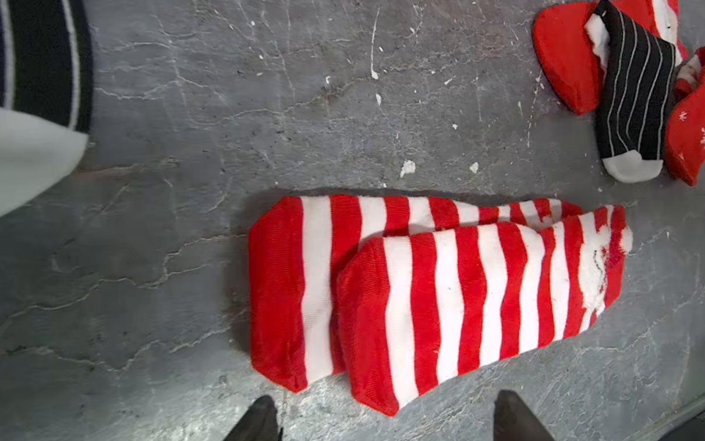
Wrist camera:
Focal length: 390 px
closer to camera: the striped socks at (432,289) or the point at (216,245)?
[a] the striped socks at (432,289)
[b] the point at (216,245)
b

closer to camera: the point at (702,288) or the point at (154,203)?
[a] the point at (702,288)
[b] the point at (154,203)
b

closer to camera: the point at (637,271) or the point at (153,317)?
[a] the point at (637,271)
[b] the point at (153,317)
b

closer to camera: the point at (219,184) or the point at (603,243)?
[a] the point at (219,184)
[b] the point at (603,243)
a

What distance separates the striped socks at (432,289) from the point at (603,243)?
[a] 14.6 cm
[b] 7.0 cm
a

What's the distance between the point at (154,203) and the point at (219,184)?
[a] 4.6 cm
[b] 8.4 cm
[c] 1.3 cm
[d] 2.5 cm
d

how far apart the point at (637,271) and the point at (702,288)
[a] 13.7 cm
[b] 7.0 cm
a

